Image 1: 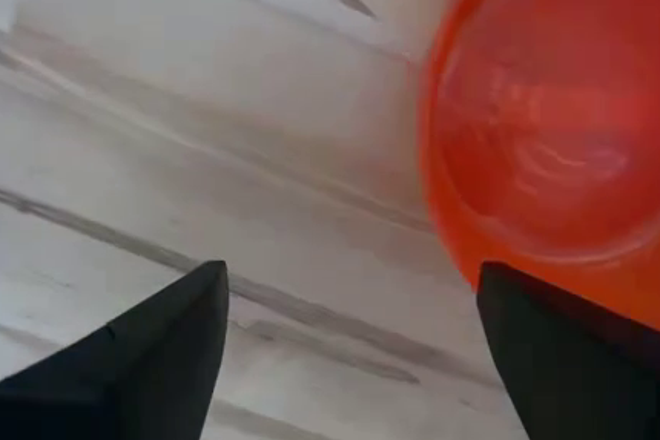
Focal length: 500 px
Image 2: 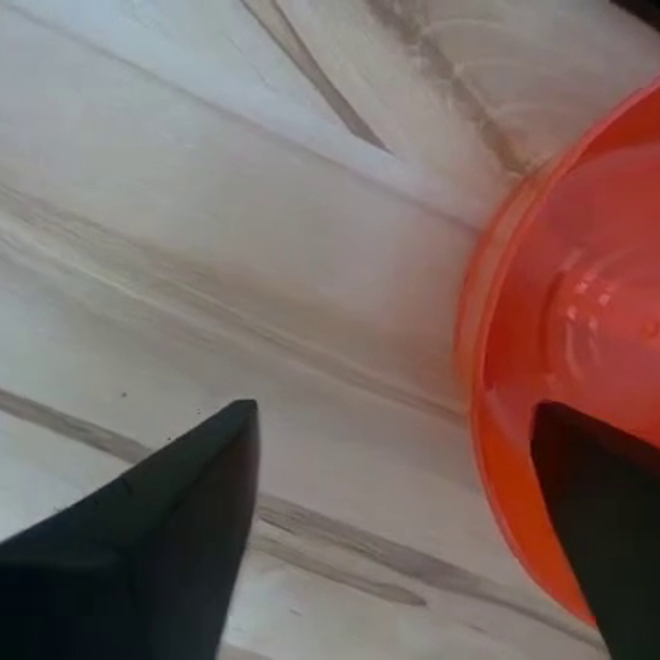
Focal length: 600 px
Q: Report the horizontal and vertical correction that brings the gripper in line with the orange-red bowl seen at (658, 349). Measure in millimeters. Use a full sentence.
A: In the wrist camera view, aligning the jaws with the orange-red bowl seen at (658, 349) takes a move of 65 mm to the right and 2 mm up.
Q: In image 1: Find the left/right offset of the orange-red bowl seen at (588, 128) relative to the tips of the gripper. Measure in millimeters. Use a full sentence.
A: Laterally, the orange-red bowl seen at (588, 128) lies away from the gripper tips by 71 mm to the right.
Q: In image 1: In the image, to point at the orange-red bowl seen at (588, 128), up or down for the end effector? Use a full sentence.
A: To point right at the orange-red bowl seen at (588, 128), the image-frame shift for the gripper is up.
